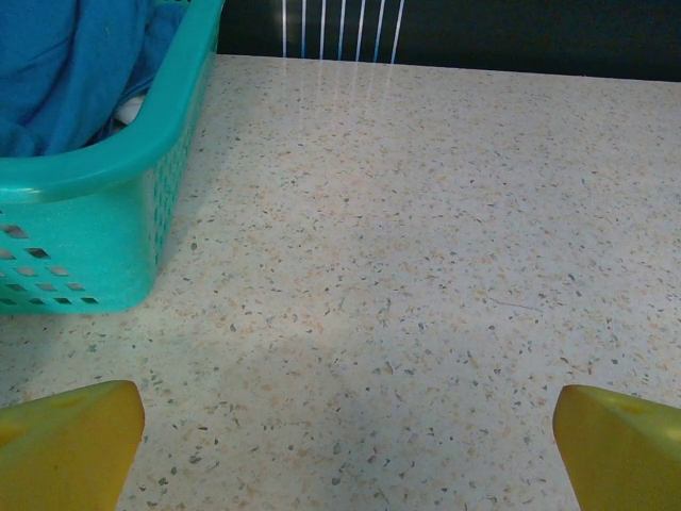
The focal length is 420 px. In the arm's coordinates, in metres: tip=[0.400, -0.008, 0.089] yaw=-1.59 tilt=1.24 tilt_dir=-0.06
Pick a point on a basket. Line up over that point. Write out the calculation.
Basket: at (86, 213)
Spot straight below the gripper: (323, 498)
Gap right in the image ≈ -0.078 m
Gap up in the image ≈ 0.052 m
Image right, in the arm's axes = (cos(yaw), sin(yaw)) = (cos(-1.59), sin(-1.59)) = (-0.019, -1.000)
Image up, in the arm's axes = (-sin(yaw), cos(yaw)) = (1.000, -0.019)
Move = gap right × image right + gap up × image up = -0.078 × (-0.019, -1.000) + 0.052 × (1.000, -0.019) = (0.053, 0.077) m
Goal = tip + move = (0.400, -0.008) + (0.053, 0.077) = (0.453, 0.069) m
Length of the move = √(0.053² + 0.077²) = 0.093 m
Lined up before moving (within 0.02 m)? 0.093 ≥ 0.02, so no
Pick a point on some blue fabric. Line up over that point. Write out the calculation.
Blue fabric: at (77, 58)
Spot straight below the gripper: (323, 498)
Gap right in the image ≈ -0.137 m
Gap up in the image ≈ 0.172 m
Image right, in the arm's axes = (cos(yaw), sin(yaw)) = (cos(-1.59), sin(-1.59)) = (-0.019, -1.000)
Image up, in the arm's axes = (-sin(yaw), cos(yaw)) = (1.000, -0.019)
Move = gap right × image right + gap up × image up = -0.137 × (-0.019, -1.000) + 0.172 × (1.000, -0.019) = (0.175, 0.134) m
Goal = tip + move = (0.400, -0.008) + (0.175, 0.134) = (0.575, 0.126) m
Length of the move = √(0.175² + 0.134²) = 0.220 m
Lined up before moving (within 0.02 m)? 0.220 ≥ 0.02, so no
